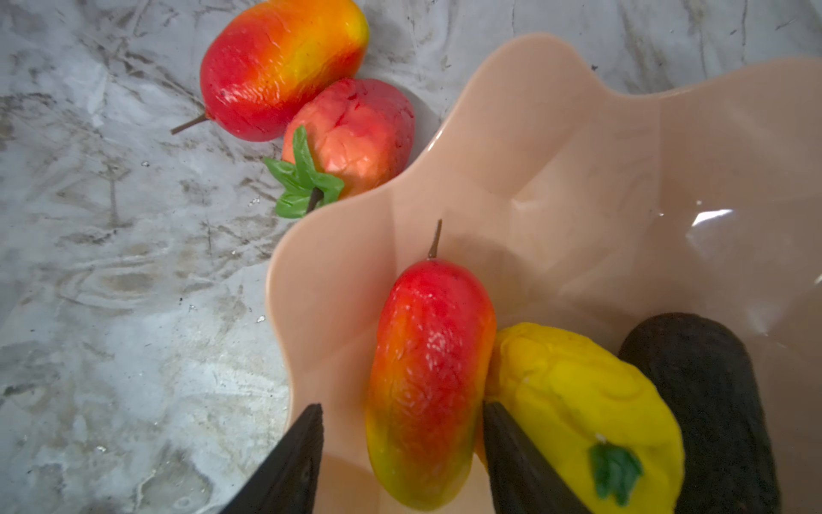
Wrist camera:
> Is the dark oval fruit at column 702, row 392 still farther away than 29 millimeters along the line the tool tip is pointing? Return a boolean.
false
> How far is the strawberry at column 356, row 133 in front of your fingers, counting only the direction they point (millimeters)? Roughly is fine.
57
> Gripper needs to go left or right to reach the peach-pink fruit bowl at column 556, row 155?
right
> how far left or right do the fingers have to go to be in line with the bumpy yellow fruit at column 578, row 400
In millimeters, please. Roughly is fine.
52 to the right
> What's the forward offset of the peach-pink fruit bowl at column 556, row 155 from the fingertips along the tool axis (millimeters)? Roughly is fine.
62
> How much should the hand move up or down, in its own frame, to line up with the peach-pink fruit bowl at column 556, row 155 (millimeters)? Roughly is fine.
69 up
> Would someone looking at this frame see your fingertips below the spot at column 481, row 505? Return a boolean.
false
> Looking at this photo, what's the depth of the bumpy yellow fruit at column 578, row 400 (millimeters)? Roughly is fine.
88
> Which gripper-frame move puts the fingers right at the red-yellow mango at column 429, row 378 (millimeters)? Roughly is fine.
7 to the right; 18 up; 0 forward
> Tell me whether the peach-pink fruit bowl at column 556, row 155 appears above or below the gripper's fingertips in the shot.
above
